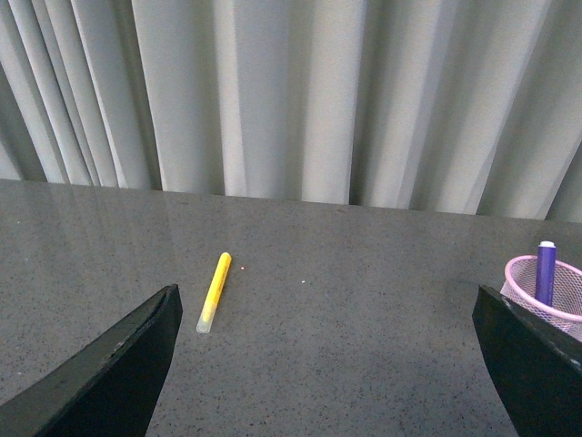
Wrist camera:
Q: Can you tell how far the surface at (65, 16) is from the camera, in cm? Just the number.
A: 51.7
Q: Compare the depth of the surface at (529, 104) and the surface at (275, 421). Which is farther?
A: surface at (529, 104)
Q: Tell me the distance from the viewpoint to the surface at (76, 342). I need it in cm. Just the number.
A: 38.4
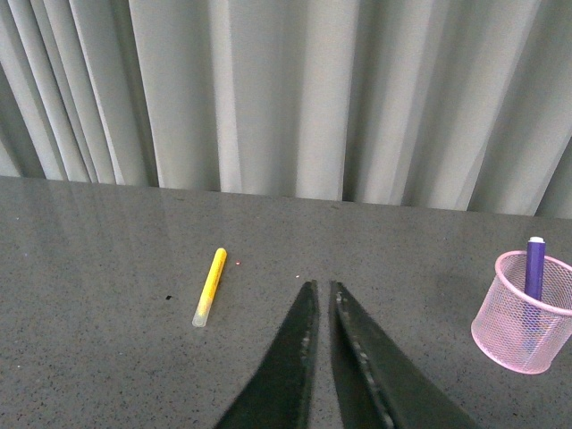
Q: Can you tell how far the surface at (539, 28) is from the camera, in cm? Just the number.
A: 52.7
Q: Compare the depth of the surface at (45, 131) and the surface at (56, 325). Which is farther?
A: surface at (45, 131)
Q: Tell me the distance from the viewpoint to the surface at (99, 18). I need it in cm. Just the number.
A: 53.0
